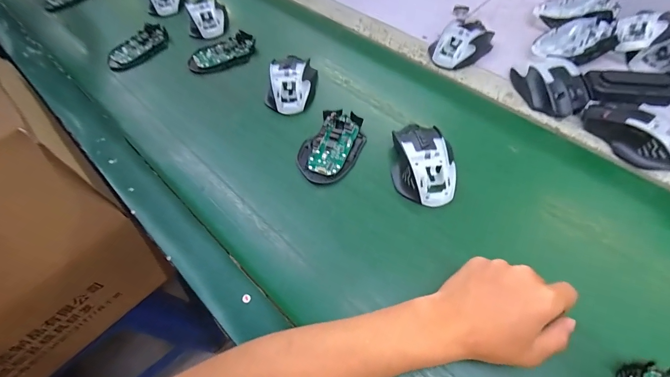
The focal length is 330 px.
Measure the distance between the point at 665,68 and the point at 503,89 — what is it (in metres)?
0.220

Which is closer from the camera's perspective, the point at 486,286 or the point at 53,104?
the point at 486,286

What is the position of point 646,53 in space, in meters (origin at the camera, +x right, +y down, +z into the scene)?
(0.459, -0.199, 0.481)

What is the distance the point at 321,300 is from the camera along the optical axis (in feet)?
1.117

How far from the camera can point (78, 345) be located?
587 mm

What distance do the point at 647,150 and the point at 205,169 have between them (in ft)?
1.776

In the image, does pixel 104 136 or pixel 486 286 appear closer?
pixel 486 286

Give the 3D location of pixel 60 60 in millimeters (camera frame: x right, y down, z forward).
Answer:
(-490, -228, 583)

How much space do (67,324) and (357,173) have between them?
54.6 centimetres

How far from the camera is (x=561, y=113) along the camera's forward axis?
17.09 inches

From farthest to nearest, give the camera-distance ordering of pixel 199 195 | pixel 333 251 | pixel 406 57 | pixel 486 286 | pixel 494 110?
pixel 406 57 > pixel 494 110 > pixel 199 195 > pixel 333 251 > pixel 486 286

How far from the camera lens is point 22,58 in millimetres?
622

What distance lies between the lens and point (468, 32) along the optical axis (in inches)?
19.75

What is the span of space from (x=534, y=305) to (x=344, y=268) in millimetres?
175

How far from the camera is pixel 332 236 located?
369mm

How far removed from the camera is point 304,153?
43.0 cm

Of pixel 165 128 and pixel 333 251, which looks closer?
pixel 333 251

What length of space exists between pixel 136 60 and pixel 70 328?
1.543ft

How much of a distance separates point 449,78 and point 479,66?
0.197ft

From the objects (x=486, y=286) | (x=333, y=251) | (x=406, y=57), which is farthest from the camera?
(x=406, y=57)

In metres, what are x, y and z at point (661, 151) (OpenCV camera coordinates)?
(0.378, -0.043, 0.378)

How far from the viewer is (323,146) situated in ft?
1.414

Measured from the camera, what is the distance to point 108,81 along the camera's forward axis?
0.534 meters
